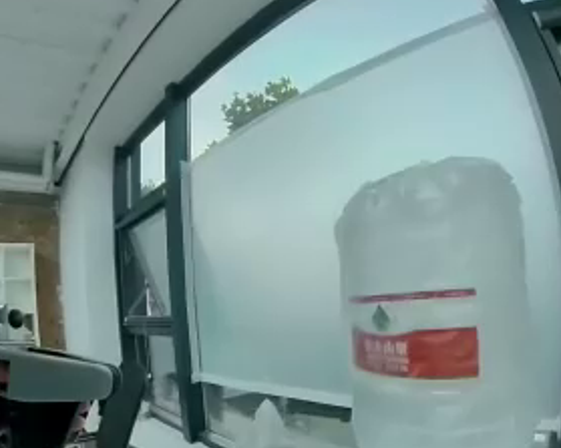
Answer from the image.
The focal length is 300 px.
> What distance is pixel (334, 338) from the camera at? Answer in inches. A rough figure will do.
42 in.
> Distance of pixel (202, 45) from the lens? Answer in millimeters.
1699 mm.
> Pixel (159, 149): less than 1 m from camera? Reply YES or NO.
NO.
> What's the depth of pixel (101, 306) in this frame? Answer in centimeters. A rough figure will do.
207 cm.
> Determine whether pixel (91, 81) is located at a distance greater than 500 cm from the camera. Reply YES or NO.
NO.
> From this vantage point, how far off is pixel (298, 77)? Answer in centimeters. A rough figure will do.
137 cm.
